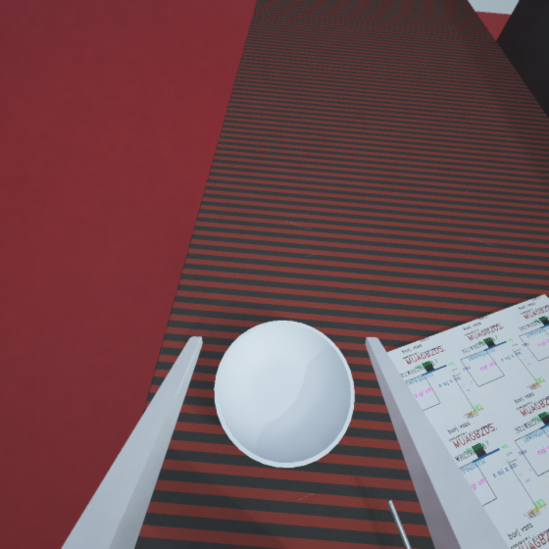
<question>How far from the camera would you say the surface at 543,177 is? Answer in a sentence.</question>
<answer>It's 18.4 inches away.</answer>
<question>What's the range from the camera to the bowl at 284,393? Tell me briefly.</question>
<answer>Around 11.1 inches.</answer>
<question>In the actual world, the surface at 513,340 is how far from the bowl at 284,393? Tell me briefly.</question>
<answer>About 9.7 inches.</answer>
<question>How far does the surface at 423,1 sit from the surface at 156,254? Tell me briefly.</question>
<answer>About 51.3 inches.</answer>
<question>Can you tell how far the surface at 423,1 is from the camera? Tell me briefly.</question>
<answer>Looks like 32.7 inches.</answer>
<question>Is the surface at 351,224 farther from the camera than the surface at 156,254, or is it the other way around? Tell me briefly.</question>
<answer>The surface at 156,254, by depth.</answer>
